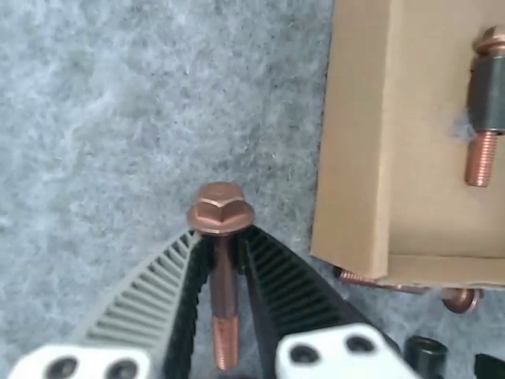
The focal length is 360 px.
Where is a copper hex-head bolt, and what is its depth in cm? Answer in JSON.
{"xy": [486, 88], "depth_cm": 17.4}
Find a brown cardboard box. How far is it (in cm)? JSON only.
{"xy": [400, 219], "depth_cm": 17.1}
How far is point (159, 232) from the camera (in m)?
0.138
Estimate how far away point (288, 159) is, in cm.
15.4
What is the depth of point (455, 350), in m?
0.179
